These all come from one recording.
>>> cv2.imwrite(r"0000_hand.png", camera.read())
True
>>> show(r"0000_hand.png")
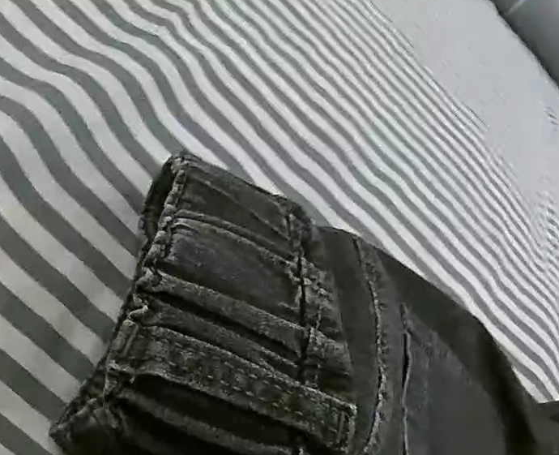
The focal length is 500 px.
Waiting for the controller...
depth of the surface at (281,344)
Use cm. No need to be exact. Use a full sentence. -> The scene depth at the surface at (281,344) is 10 centimetres.
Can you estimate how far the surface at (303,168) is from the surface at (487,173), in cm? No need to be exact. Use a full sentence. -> The actual distance between the surface at (487,173) and the surface at (303,168) is close to 22 centimetres.
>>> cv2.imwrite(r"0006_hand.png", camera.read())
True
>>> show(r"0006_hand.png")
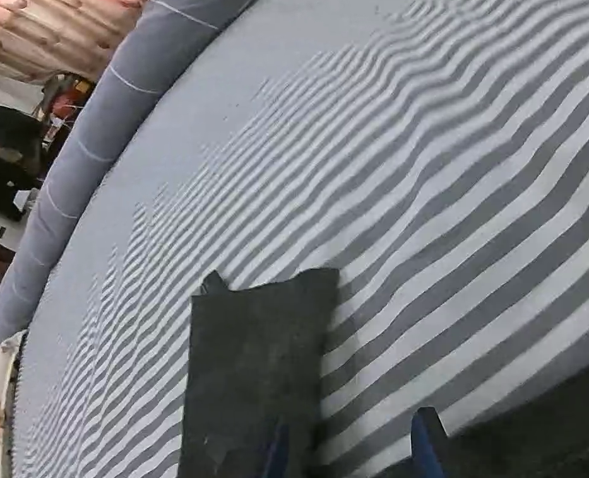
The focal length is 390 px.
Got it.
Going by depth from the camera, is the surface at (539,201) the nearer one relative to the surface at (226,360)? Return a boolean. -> True
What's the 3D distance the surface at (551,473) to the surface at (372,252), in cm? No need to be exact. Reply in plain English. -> Straight-line distance, the surface at (551,473) to the surface at (372,252): 12 centimetres.
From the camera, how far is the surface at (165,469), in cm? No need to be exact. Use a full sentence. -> Looking through the camera, the surface at (165,469) is about 21 centimetres away.
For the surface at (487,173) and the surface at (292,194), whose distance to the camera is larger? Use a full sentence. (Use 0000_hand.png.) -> Of the surface at (487,173) and the surface at (292,194), the more remote from the camera is the surface at (487,173).
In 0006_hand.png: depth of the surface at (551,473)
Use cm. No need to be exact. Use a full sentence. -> The distance between the camera and the surface at (551,473) comes out to 7 centimetres.
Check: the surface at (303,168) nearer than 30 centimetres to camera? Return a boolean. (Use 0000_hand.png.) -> True
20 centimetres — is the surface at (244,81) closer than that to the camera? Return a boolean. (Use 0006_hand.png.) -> False
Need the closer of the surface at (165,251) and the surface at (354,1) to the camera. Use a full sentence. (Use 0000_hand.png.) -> Looking at the surface at (165,251) and the surface at (354,1), what sits nearer the lens is the surface at (165,251).
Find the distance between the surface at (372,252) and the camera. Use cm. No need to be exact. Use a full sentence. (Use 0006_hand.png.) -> From the lens, the surface at (372,252) is about 17 centimetres away.
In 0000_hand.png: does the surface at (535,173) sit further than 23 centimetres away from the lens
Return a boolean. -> True
